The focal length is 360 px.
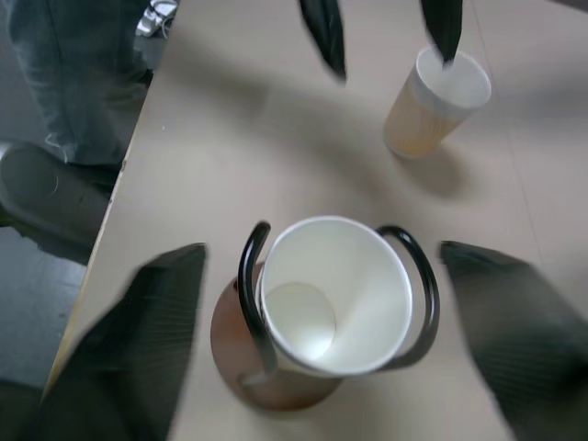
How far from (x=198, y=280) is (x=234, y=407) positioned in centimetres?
17.4

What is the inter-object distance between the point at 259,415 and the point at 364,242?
0.459 feet

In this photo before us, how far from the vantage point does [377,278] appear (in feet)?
0.631

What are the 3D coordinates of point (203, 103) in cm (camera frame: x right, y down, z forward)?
(-8.0, -10.9, 33.9)

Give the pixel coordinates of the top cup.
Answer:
(334, 293)

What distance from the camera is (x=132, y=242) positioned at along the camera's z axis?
10.60 inches

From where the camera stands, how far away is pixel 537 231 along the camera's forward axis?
0.373 metres

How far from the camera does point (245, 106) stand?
13.70 inches

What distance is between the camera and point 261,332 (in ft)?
0.502

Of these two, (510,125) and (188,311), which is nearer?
(188,311)

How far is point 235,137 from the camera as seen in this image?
330 mm

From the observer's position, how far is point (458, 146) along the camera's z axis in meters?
0.397

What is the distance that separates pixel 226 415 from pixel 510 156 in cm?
39.9

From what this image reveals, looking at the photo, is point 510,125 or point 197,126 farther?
point 510,125

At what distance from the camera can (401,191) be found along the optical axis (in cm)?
35.0

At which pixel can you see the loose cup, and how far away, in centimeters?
[440,109], 30.4 centimeters

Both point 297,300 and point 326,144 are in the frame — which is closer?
point 297,300

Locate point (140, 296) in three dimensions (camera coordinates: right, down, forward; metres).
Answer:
(-0.028, 0.014, 0.068)

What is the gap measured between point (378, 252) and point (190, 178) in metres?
0.182
